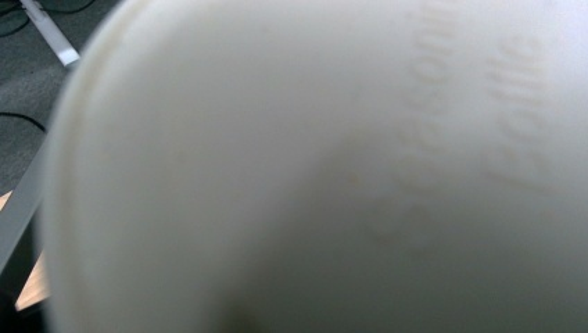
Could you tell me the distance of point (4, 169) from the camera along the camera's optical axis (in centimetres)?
110.5

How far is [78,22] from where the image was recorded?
155.1 cm

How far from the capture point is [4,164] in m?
1.116

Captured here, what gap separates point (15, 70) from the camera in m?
1.345

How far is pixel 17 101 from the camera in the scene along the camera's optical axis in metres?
1.256

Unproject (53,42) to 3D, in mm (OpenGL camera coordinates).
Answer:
(-1116, 577, -1384)

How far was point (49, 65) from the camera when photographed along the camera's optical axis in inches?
53.64

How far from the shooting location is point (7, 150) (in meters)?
1.144

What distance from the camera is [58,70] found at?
135.2 cm

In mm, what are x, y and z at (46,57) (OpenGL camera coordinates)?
(-1151, 508, -1388)

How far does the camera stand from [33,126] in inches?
47.25
